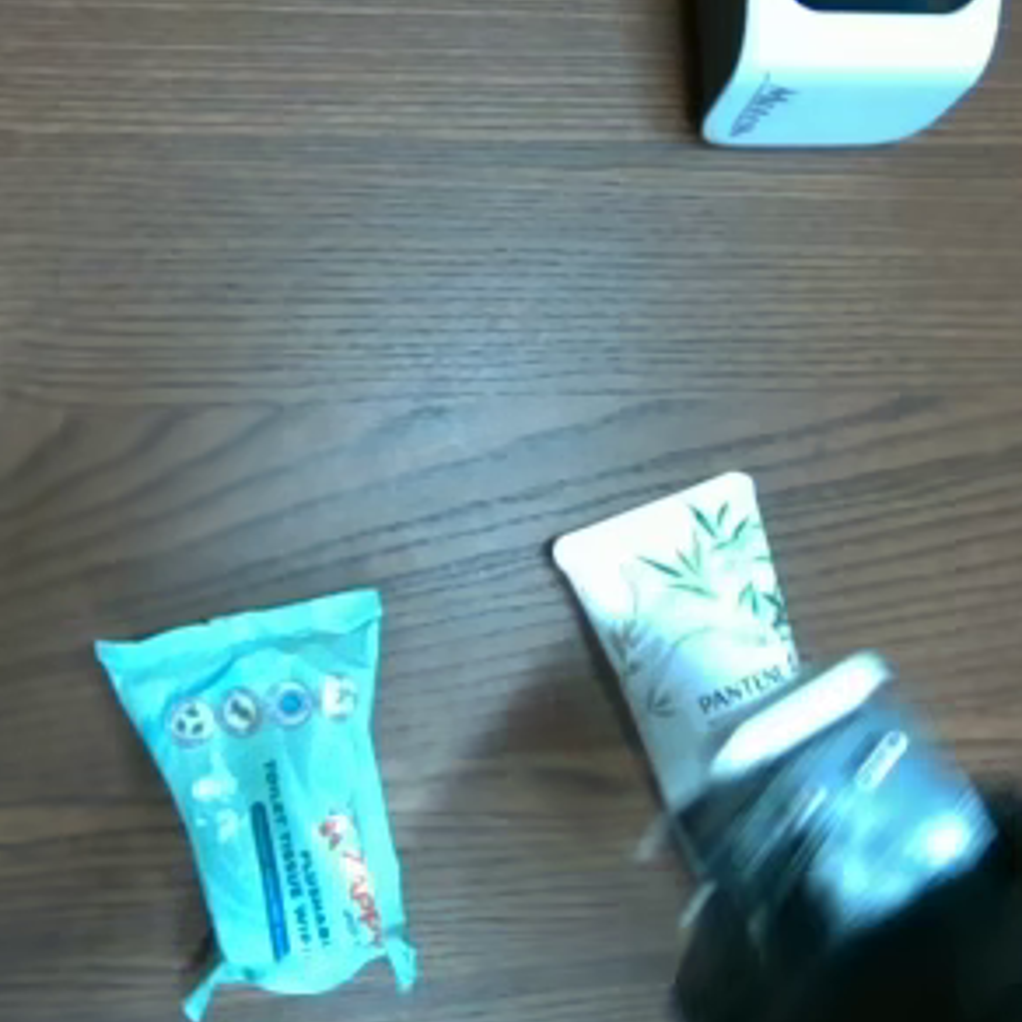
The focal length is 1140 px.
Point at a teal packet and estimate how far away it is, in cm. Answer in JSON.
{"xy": [246, 687], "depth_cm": 34.9}
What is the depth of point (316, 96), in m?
0.382
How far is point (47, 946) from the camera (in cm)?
35.4
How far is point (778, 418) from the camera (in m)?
0.413
